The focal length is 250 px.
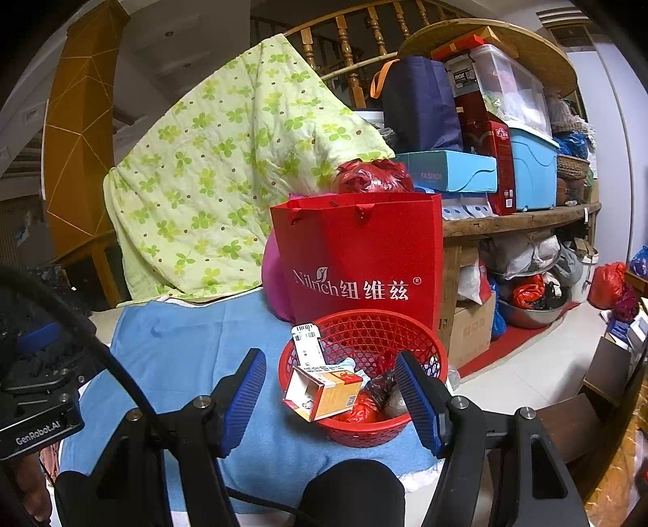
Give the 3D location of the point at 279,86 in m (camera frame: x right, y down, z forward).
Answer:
(-0.229, -0.937, 0.881)

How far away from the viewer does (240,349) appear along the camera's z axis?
0.609 metres

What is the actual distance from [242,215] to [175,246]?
0.380m

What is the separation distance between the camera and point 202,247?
1111 mm

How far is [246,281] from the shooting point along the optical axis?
108.3 cm

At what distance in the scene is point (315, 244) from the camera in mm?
440

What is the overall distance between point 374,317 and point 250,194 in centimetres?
97.2

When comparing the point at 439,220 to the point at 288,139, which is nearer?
the point at 439,220

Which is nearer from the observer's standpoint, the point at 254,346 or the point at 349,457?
the point at 349,457

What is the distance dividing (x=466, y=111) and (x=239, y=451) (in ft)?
3.510

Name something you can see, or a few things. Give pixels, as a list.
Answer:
- basket (363,377)

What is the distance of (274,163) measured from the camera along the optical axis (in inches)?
35.13

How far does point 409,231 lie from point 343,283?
15.5 centimetres

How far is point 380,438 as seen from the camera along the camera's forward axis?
30.0 cm

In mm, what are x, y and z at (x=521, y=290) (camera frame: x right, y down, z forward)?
(935, 21, 942)

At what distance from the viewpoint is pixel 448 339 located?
29.98 inches

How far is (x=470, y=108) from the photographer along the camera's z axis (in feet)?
1.803
